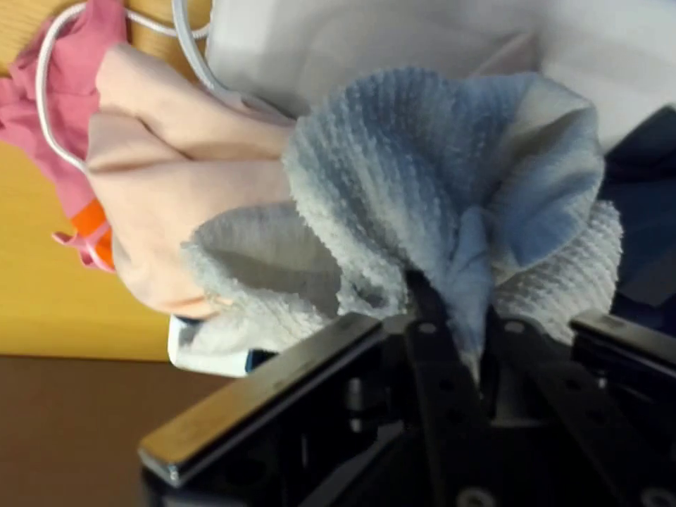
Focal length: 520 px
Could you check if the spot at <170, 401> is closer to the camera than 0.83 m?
yes
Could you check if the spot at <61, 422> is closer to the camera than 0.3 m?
no
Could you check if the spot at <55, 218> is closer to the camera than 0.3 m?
no
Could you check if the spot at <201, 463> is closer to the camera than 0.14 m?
yes
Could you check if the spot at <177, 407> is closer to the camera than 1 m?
yes
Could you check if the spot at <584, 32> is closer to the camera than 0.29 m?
yes
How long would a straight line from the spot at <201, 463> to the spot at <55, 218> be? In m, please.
0.508
